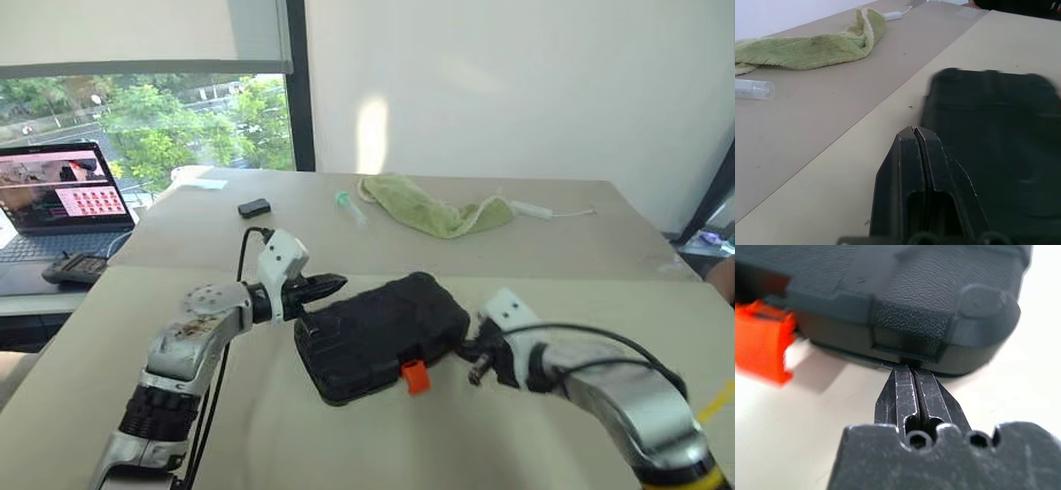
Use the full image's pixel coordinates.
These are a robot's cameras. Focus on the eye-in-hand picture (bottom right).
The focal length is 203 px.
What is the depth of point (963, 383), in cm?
10.8
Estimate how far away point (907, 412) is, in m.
0.063
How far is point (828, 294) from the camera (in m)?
0.087
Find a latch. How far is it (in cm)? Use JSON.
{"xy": [762, 342], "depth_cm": 9.3}
